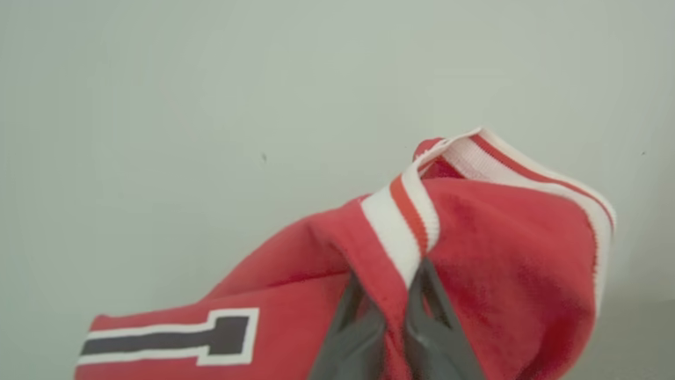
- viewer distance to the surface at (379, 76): 18 inches
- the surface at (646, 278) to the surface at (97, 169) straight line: 37 inches
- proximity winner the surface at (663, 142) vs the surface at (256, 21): the surface at (256, 21)
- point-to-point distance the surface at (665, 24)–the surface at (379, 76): 16 inches
